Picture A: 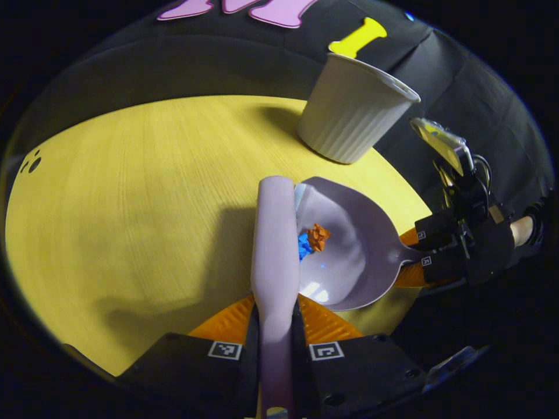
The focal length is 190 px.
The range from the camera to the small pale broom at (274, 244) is 12.4 cm.
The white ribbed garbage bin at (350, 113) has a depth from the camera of 25.0 cm.
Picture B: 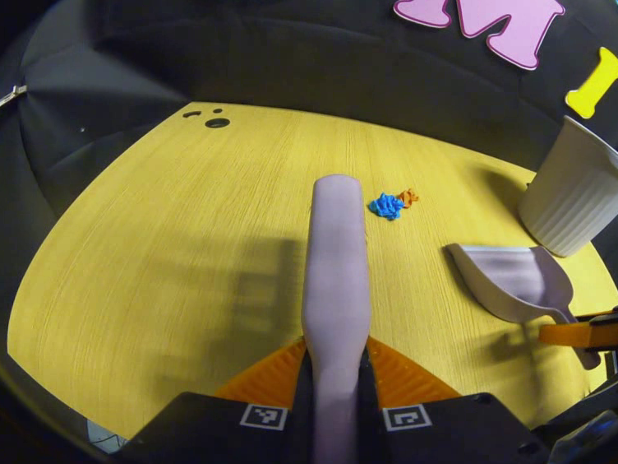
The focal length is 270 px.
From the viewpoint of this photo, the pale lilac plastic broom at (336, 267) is 12.4 cm away.
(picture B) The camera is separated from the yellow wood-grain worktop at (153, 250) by 27.3 cm.
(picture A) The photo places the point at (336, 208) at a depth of 24.0 cm.
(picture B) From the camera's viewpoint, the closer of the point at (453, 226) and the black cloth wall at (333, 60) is the point at (453, 226).
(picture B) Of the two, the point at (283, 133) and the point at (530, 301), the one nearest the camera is the point at (530, 301).
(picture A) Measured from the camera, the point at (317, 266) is 20.9 cm away.
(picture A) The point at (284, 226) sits 13.4 cm from the camera.
